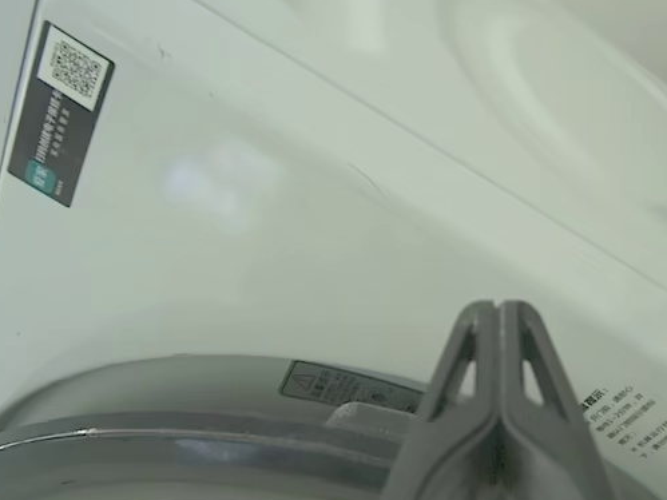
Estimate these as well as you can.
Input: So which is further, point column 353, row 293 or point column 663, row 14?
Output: point column 663, row 14
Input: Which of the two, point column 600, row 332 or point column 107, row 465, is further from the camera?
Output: point column 107, row 465
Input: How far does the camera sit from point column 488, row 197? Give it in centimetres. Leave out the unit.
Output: 23.5
